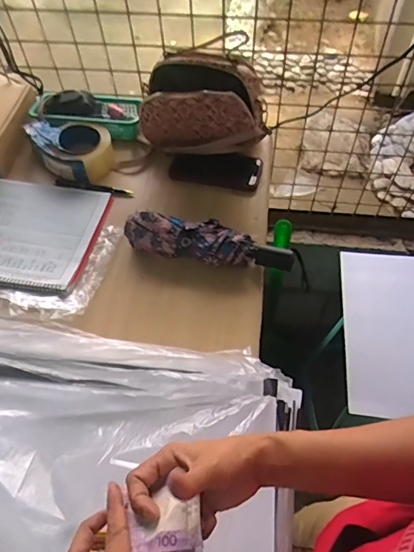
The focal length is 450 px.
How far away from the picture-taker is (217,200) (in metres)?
0.842

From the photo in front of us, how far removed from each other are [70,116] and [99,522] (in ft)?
2.484

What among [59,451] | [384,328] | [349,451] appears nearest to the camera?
[349,451]

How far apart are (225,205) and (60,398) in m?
0.451

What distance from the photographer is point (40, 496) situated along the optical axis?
1.651ft

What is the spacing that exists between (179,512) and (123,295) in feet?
1.341

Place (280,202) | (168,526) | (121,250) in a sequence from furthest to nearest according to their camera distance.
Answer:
(280,202) > (121,250) > (168,526)

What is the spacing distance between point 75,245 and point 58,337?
0.203m

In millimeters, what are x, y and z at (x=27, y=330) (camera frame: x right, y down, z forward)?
(-251, 76, 629)

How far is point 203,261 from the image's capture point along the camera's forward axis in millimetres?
721

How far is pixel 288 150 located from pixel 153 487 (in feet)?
2.680

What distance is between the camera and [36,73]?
3.046 ft

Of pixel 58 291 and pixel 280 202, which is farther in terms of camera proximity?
pixel 280 202

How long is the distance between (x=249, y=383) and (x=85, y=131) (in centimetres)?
60.1

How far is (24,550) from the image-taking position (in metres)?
0.481

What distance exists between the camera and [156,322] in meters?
0.701

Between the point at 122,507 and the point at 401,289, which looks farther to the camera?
the point at 401,289

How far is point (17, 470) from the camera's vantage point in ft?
1.681

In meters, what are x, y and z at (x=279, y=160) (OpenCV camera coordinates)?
(0.171, -0.272, 1.054)

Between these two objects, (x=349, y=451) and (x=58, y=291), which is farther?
(x=58, y=291)

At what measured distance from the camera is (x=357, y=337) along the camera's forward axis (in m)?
0.987

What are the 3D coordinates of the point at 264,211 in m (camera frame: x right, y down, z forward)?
(0.104, -0.117, 0.808)

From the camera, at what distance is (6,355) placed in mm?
603
